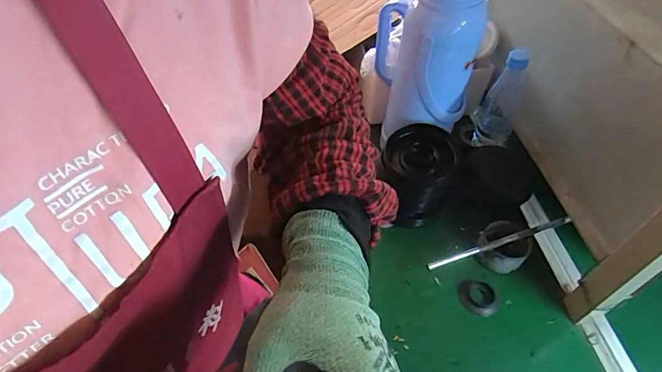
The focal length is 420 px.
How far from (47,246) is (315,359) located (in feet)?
0.449

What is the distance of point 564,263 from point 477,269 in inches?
5.73

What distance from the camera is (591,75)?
0.609m

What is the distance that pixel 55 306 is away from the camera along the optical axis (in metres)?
0.195

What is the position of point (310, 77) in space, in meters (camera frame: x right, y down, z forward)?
(-0.017, -0.087, 0.341)

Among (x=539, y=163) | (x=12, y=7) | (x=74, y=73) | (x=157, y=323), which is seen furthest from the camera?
(x=539, y=163)

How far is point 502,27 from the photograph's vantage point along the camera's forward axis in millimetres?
775

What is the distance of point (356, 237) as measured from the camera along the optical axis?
0.926 ft

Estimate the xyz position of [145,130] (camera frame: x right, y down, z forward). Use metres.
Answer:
(-0.095, -0.029, 0.212)

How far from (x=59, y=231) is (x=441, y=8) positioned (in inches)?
23.27

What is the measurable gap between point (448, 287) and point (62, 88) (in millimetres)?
639

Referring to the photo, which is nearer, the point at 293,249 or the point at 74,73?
the point at 74,73

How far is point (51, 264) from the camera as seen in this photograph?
0.632 ft

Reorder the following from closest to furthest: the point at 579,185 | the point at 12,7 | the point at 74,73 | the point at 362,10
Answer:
1. the point at 12,7
2. the point at 74,73
3. the point at 579,185
4. the point at 362,10

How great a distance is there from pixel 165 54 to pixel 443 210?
664mm

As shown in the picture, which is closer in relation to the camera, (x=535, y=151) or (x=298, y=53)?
(x=298, y=53)

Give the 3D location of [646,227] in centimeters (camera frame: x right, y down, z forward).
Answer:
(42.2, 5.6, 59.1)

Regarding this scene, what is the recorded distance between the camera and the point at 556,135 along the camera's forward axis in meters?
0.711

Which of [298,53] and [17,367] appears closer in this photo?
[17,367]

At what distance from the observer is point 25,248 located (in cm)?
17.9

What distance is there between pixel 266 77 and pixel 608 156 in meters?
0.542

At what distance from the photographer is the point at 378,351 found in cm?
22.1

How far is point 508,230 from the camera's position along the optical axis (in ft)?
2.292
